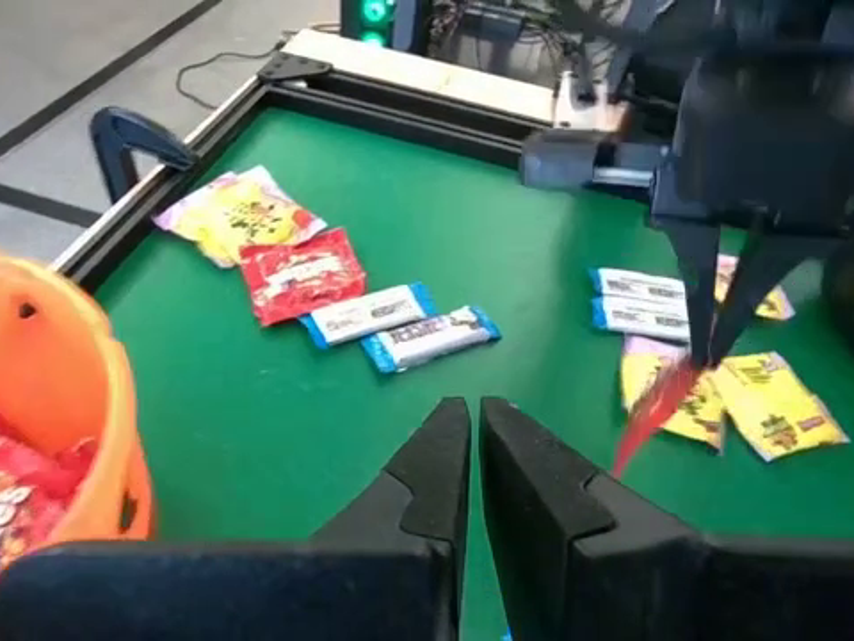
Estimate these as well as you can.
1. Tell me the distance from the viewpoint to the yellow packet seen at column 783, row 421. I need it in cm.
38
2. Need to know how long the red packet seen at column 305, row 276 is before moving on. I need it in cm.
8
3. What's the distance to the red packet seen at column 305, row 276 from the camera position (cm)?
41
